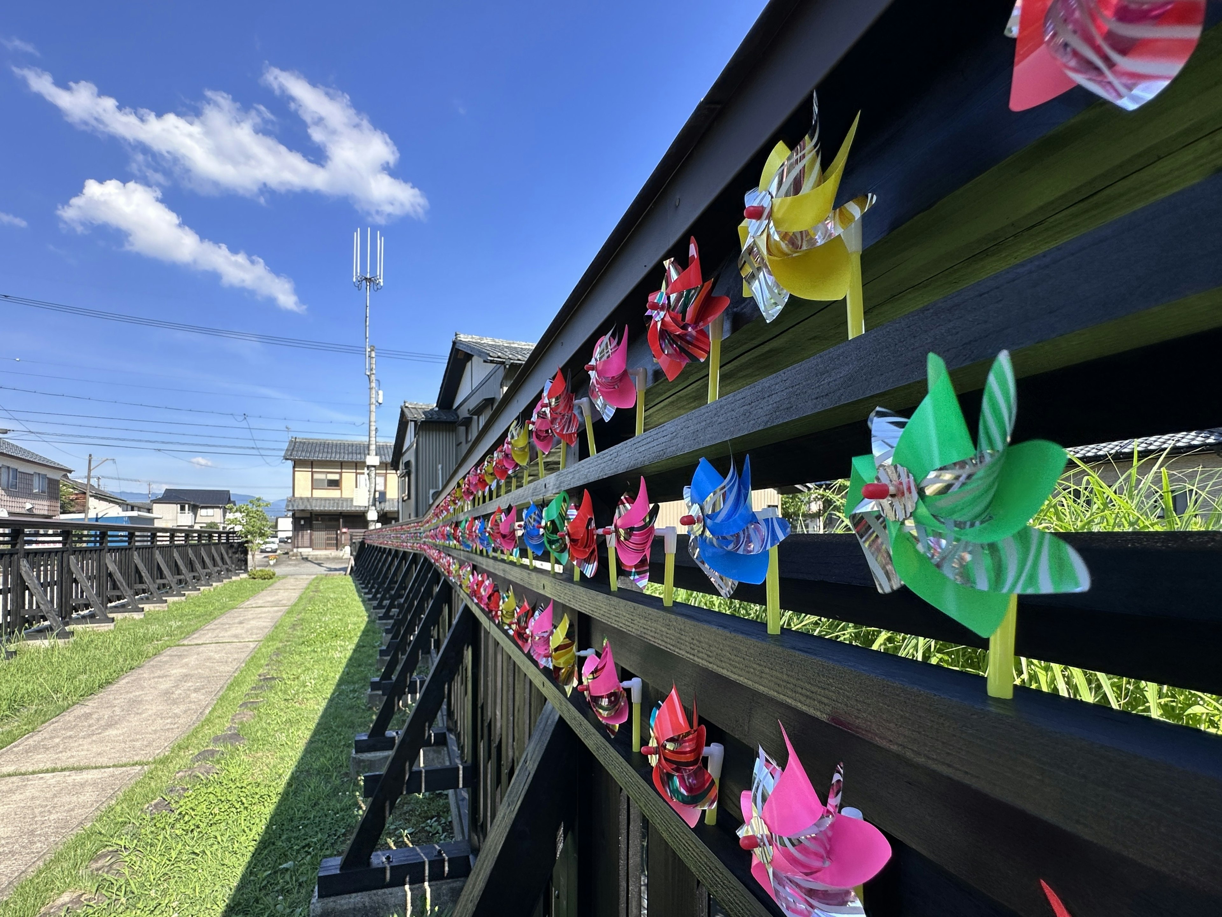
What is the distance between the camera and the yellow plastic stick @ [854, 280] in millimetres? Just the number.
573
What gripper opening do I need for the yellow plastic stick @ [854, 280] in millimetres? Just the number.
9
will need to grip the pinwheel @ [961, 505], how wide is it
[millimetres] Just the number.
147
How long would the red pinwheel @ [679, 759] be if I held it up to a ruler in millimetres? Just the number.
137
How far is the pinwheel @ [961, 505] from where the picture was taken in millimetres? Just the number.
434
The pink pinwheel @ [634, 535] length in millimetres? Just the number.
124
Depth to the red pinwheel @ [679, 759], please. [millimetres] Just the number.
776
